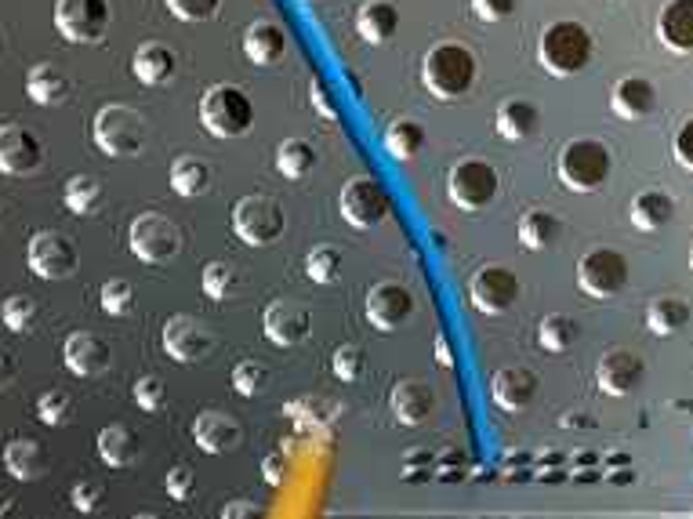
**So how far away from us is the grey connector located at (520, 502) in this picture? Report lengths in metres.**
0.120

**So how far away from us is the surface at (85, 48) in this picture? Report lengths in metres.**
0.200

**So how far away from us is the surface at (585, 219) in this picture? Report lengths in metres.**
0.190

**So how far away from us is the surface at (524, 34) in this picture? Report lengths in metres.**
0.182

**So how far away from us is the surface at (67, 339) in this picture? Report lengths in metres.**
0.219

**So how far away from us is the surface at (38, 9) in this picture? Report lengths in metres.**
0.199

